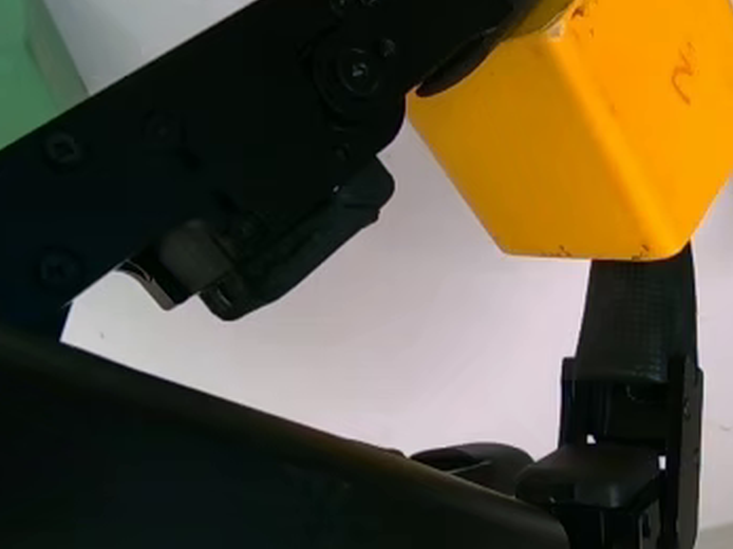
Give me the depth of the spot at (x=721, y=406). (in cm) 57.4 cm.
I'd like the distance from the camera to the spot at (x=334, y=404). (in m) 0.452 m.
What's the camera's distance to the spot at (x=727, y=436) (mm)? 614 mm.
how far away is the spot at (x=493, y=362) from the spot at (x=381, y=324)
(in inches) 3.2 in.
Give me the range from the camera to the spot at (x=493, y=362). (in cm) 45.8 cm.
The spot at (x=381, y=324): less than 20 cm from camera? Nope.
